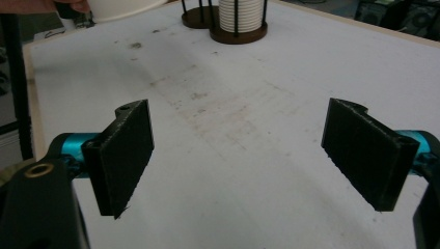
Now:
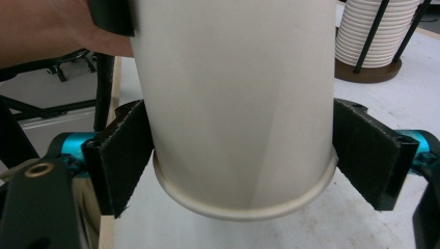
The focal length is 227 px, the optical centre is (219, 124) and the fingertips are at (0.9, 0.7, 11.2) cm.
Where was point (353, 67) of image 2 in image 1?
[232, 33]
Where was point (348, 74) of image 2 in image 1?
[230, 38]
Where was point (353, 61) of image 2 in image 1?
[231, 29]
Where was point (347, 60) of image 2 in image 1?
[226, 28]
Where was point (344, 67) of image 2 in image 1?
[227, 34]
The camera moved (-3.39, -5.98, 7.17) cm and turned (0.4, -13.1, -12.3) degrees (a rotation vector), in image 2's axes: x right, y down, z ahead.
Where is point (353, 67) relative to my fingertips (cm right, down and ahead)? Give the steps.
Same point in image 1: (232, 33)
Lens distortion: small
Without the rotation = (232, 33) rotated by (-0.4, 13.1, 12.3) degrees = (306, 41)
Disparity in x = 306 - 353 = -47 px
Pixels from centre = 306 - 219 = 87 px
Depth = (focal length * move right - pixels from centre * move ahead) / disparity = (227 * (-3.39) - 87 * 7.17) / (-47) = (-769.53 - 623.79) / (-47) = -1393.32 / (-47) = 29.6 cm
Right of the camera = (x - centre x) * depth / focal length = (353 - 219) * 29.6 / 227 = 17.5 cm
Down from the camera = (y - centre y) * depth / focal length = (67 - 124) * 29.6 / 227 = -7.4 cm
Offset = (right, down, depth) - fingertips = (17.5, -7.4, 29.6) - (0.9, 0.7, 11.2) = (16.6, -8.1, 18.4) cm
If I closed now, would that point be between the fingertips? no
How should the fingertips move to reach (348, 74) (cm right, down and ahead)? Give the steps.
Same point in image 1: (230, 38)
Lens distortion: small
Without the rotation = (230, 38) rotated by (-0.4, 13.1, 12.3) degrees = (302, 46)
Disparity in x = 302 - 348 = -46 px
Pixels from centre = 302 - 219 = 83 px
Depth = (focal length * move right - pixels from centre * move ahead) / disparity = (227 * (-3.39) - 83 * 7.17) / (-46) = (-769.53 - 595.11) / (-46) = -1364.64 / (-46) = 29.7 cm
Right of the camera = (x - centre x) * depth / focal length = (348 - 219) * 29.7 / 227 = 16.9 cm
Down from the camera = (y - centre y) * depth / focal length = (74 - 124) * 29.7 / 227 = -6.5 cm
Offset = (right, down, depth) - fingertips = (16.9, -6.5, 29.7) - (0.9, 0.7, 11.2) = (16.0, -7.2, 18.5) cm
If I closed now, would that point be between the fingertips? no
